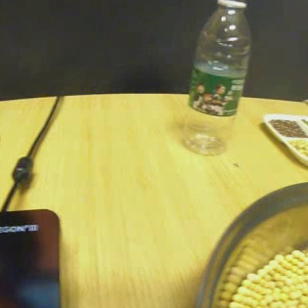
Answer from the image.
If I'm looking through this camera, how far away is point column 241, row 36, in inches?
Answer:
about 12.6 inches
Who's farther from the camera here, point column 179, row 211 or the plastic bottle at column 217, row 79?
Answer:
the plastic bottle at column 217, row 79
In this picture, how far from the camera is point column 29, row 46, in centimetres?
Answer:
about 52.1 centimetres
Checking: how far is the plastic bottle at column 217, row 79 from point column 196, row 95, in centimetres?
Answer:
about 3.7 centimetres
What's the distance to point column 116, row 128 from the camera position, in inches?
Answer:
about 17.2 inches
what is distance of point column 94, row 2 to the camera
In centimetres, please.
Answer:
about 50.4 centimetres
